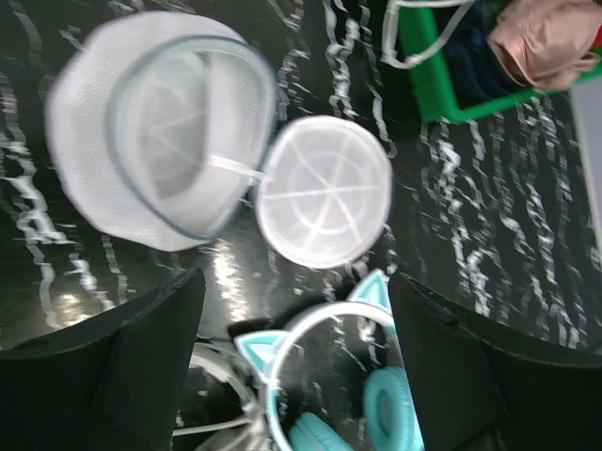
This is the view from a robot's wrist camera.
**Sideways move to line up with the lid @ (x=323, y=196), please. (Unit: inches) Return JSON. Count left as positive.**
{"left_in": -0.9}

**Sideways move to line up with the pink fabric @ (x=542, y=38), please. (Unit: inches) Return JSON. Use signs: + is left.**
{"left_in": -10.1}

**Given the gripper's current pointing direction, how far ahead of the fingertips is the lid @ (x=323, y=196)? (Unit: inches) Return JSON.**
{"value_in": 7.6}

